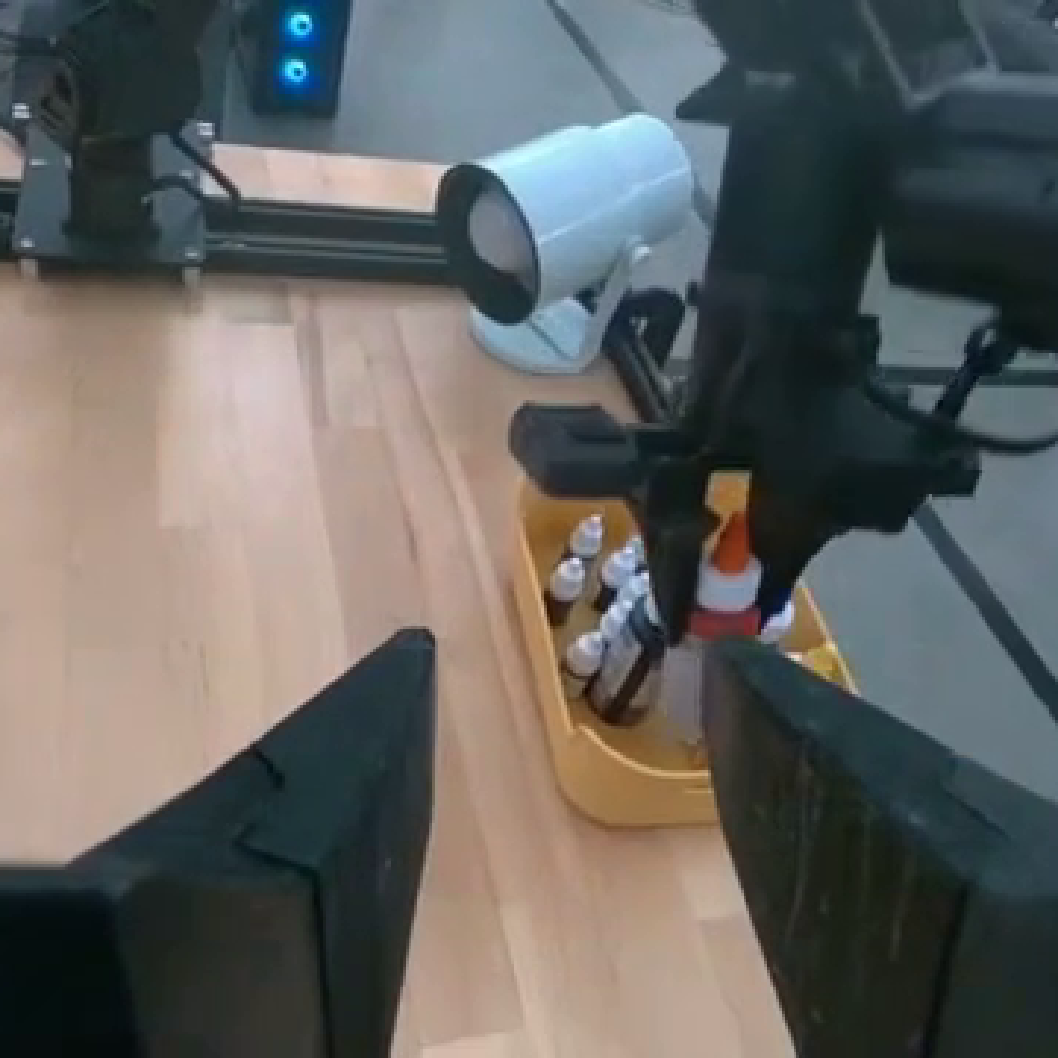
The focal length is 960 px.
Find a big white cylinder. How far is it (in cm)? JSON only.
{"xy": [571, 192], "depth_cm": 60.6}
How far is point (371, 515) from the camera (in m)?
0.57
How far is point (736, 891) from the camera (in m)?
0.46
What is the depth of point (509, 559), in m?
0.58
